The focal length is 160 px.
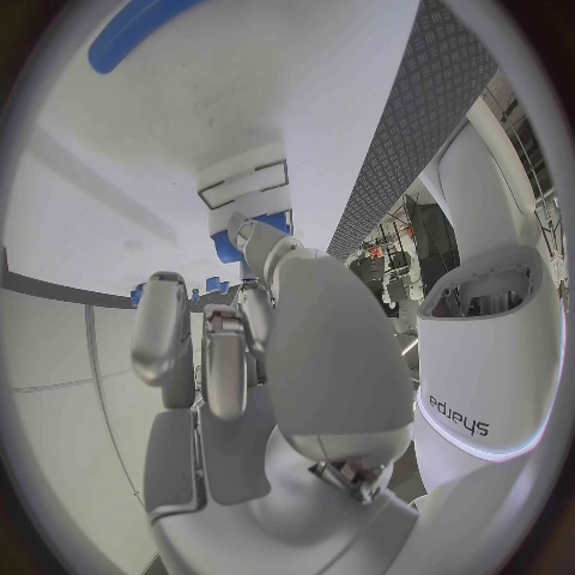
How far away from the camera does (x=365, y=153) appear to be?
0.10m

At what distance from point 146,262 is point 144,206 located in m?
0.09

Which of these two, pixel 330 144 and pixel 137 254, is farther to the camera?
pixel 137 254

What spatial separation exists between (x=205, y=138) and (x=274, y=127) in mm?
38

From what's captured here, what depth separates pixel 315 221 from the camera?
17.9 cm

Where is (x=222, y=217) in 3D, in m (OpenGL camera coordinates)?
(-0.043, 0.041, -0.108)

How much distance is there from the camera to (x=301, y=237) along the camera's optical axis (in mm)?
209

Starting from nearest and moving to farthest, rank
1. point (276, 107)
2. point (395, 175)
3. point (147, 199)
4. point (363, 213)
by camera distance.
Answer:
point (276, 107) < point (147, 199) < point (395, 175) < point (363, 213)

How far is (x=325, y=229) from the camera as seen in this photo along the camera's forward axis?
0.21m

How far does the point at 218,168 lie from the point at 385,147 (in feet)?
0.42

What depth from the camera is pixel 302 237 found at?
208 millimetres

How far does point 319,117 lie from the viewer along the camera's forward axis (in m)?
0.07

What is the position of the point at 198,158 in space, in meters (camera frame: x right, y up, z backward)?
(-0.048, 0.060, -0.075)

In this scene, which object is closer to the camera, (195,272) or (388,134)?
(388,134)

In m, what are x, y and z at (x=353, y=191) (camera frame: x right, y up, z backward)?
(0.074, 0.080, -0.146)

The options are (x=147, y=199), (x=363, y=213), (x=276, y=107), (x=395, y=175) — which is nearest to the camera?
(x=276, y=107)

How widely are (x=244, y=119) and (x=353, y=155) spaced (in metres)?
0.08

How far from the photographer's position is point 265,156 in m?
0.08

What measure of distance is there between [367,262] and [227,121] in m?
1.90

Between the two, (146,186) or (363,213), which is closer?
(146,186)

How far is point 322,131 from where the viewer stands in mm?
78

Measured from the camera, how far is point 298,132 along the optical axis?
0.253 feet

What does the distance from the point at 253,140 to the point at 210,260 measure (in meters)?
0.15
